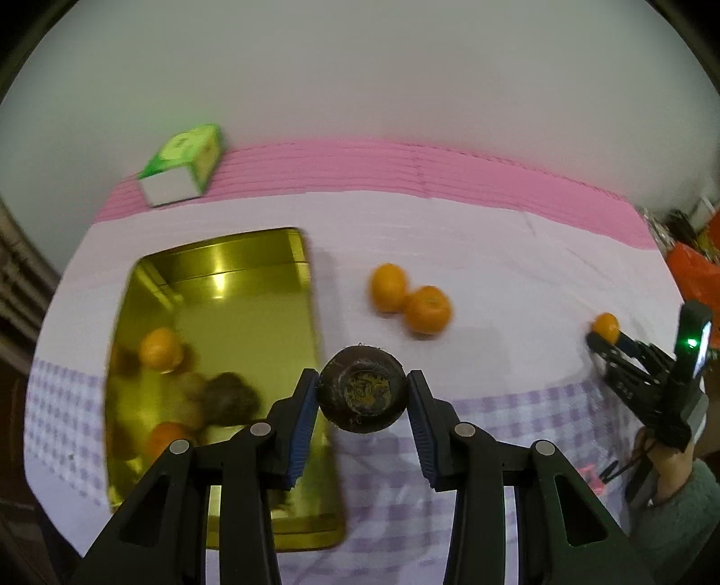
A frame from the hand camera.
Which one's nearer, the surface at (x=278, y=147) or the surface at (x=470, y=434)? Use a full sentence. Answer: Between the surface at (x=470, y=434) and the surface at (x=278, y=147), the nearer to the camera turns out to be the surface at (x=470, y=434).
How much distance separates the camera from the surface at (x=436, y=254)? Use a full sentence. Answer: The z-distance from the camera to the surface at (x=436, y=254) is 10.7 inches.
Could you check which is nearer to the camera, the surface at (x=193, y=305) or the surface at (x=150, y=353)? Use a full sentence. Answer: Of the surface at (x=193, y=305) and the surface at (x=150, y=353), nearest the camera position is the surface at (x=150, y=353).
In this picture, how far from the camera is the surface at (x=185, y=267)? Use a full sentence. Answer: From where the picture was taken, the surface at (x=185, y=267) is about 8.7 inches away.
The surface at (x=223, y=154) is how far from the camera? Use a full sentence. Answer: The distance between the lens and the surface at (x=223, y=154) is 14.3 inches.
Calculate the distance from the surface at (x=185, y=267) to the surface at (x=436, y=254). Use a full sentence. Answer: The surface at (x=185, y=267) and the surface at (x=436, y=254) sit about 9.7 inches from each other.
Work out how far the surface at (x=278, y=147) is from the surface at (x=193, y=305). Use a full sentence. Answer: The estimated distance from the surface at (x=193, y=305) to the surface at (x=278, y=147) is 11.1 inches.
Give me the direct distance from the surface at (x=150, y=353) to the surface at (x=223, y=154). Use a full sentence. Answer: The distance of the surface at (x=150, y=353) from the surface at (x=223, y=154) is about 13.7 inches.
